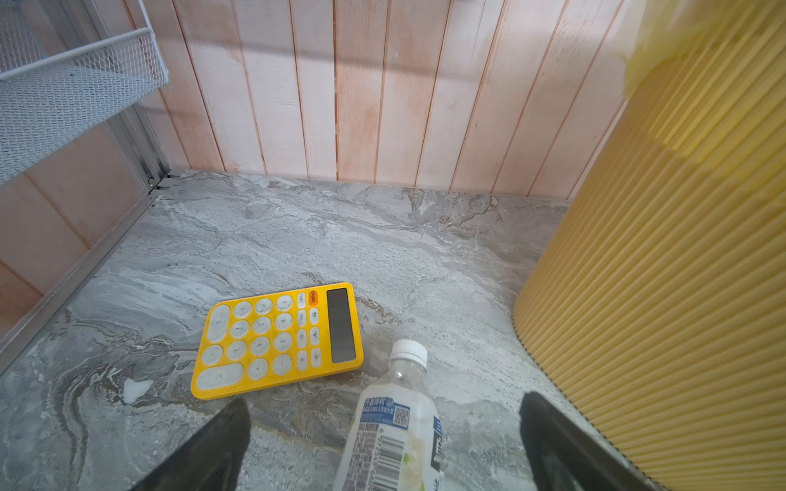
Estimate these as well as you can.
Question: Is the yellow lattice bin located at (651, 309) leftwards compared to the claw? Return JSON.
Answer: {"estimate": false}

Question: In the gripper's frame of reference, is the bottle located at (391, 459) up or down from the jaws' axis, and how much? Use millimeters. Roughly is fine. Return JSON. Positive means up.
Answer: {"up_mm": -82}

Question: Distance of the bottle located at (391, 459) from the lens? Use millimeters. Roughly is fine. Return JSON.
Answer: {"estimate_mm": 157}

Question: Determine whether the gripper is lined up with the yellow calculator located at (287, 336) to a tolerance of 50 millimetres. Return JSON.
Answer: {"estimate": false}

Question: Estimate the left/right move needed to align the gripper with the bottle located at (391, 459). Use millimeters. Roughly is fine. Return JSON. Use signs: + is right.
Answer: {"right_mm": 3}

